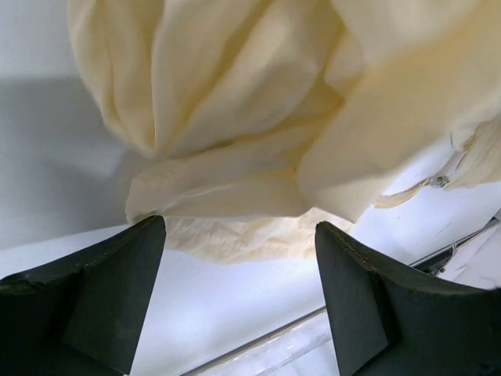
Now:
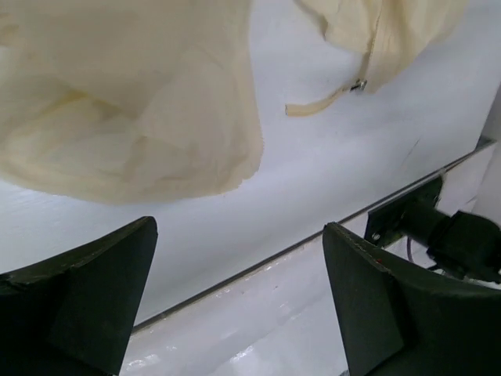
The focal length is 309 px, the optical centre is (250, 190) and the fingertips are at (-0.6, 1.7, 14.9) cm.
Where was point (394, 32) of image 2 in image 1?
[497, 145]
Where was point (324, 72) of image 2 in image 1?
[417, 168]
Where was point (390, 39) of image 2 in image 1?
[490, 150]
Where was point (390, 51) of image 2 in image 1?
[485, 160]
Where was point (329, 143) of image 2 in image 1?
[390, 229]
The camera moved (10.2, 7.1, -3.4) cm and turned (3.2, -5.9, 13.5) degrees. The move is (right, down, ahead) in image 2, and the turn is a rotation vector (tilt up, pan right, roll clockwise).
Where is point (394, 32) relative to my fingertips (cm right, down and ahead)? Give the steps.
Match in image 1: (497, 145)
Lens distortion: small
With the camera's turn undone = (497, 145) rotated by (-3.2, 5.9, -13.5) degrees = (533, 94)
Parallax in x = 533 - 394 = 139 px
Pixels from centre = 533 - 250 = 283 px
Depth = (focal length · move right - pixels from centre · move ahead) / parallax = (309 · 10.2 - 283 · (-3.4)) / 139 = (3151.8 - (-962.2)) / 139 = 4114 / 139 = 29.6 cm
Right of the camera ≈ 14.0 cm
Down from the camera ≈ -15.4 cm
Offset = (right, down, depth) - fingertips = (14.0, -15.4, 29.6) - (-0.6, 1.7, 14.9) = (14.6, -17.1, 14.7) cm
Between the fingers? no
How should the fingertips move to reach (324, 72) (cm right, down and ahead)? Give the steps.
Match in image 1: (417, 168)
Lens distortion: small
With the camera's turn undone = (417, 168) rotated by (-3.2, 5.9, -13.5) degrees = (451, 140)
Parallax in x = 451 - 324 = 127 px
Pixels from centre = 451 - 250 = 201 px
Depth = (focal length · move right - pixels from centre · move ahead) / parallax = (309 · 10.2 - 201 · (-3.4)) / 127 = (3151.8 - (-683.4)) / 127 = 3835.2 / 127 = 30.2 cm
Right of the camera ≈ 7.3 cm
Down from the camera ≈ -11.7 cm
Offset = (right, down, depth) - fingertips = (7.3, -11.7, 30.2) - (-0.6, 1.7, 14.9) = (7.9, -13.4, 15.3) cm
Between the fingers? no
